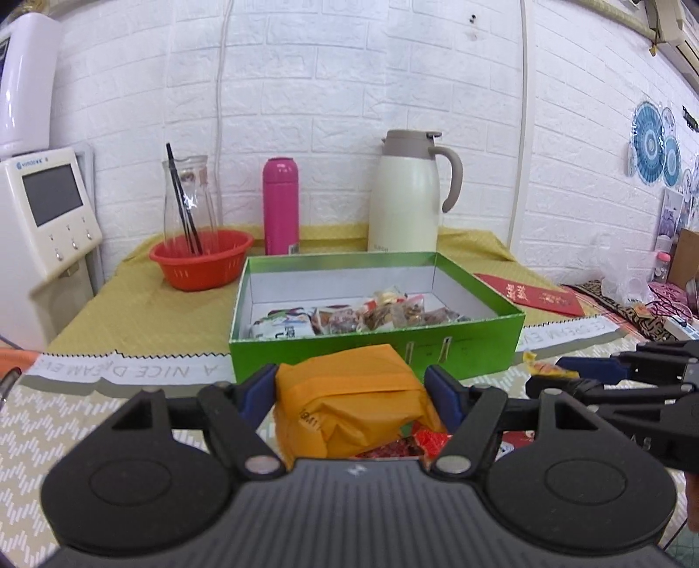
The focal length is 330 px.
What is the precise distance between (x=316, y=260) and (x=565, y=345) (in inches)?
14.30

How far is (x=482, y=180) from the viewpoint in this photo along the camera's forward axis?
26.98 inches

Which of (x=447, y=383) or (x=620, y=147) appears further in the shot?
(x=620, y=147)

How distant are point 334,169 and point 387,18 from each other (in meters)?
0.357

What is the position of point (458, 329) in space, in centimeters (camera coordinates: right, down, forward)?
(8.8, 3.5, 28.2)

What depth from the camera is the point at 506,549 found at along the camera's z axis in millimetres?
35

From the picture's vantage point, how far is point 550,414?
0.243ft

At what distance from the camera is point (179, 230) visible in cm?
46.4

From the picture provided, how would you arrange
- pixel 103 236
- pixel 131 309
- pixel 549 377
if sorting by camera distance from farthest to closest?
pixel 103 236, pixel 131 309, pixel 549 377

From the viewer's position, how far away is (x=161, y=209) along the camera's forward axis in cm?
55.8

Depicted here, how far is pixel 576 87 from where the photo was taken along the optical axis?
61.8cm

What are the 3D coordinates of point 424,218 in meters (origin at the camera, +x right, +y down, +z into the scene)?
(0.115, -0.126, 0.560)

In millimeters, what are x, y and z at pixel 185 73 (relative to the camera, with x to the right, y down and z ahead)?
(-339, -420, 458)

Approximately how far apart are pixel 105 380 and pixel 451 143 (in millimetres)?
728

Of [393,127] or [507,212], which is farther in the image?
[507,212]

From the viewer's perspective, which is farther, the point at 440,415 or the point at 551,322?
the point at 551,322

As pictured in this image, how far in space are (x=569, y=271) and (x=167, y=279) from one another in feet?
3.433

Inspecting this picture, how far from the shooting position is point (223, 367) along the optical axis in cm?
31.2

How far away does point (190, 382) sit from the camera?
284 millimetres

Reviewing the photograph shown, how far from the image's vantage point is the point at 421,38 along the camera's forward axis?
523 mm

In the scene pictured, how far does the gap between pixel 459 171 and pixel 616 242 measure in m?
0.730

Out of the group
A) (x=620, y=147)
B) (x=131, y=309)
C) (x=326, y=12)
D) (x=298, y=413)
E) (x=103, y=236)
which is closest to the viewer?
(x=298, y=413)

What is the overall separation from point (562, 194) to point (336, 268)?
693 mm
